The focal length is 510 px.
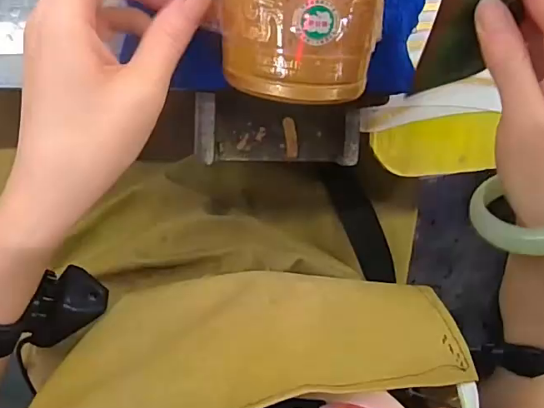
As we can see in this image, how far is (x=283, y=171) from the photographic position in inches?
18.26

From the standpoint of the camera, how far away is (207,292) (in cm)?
27.8

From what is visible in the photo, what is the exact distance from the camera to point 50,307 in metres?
0.291

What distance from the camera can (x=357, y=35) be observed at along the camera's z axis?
231mm

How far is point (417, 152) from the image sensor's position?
1.174 ft

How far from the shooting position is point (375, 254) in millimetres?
447

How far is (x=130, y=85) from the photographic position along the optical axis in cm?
21.0

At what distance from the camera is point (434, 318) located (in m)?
0.237
